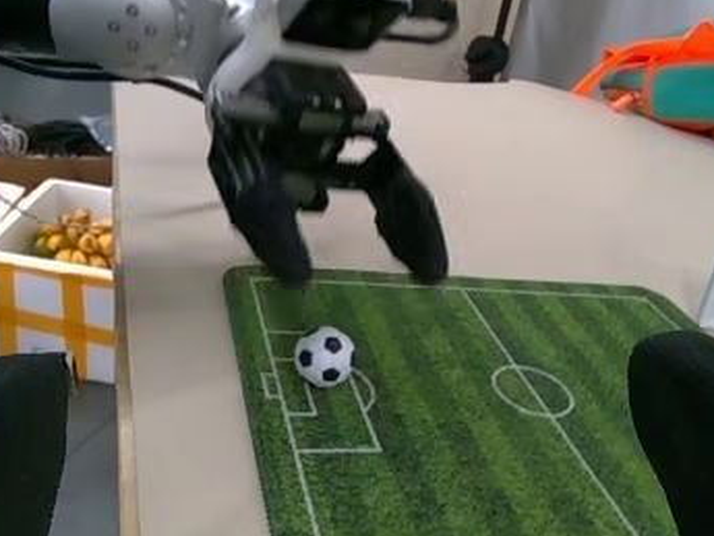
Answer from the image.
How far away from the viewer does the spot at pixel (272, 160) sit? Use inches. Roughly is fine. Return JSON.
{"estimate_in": 14}
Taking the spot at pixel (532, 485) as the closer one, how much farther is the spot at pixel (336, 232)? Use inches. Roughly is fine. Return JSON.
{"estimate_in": 7}
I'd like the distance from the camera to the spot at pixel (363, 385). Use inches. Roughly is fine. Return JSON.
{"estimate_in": 13}
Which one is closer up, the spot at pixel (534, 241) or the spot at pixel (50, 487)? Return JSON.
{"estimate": "spot at pixel (50, 487)"}
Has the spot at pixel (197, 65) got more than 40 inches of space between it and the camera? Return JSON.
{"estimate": false}
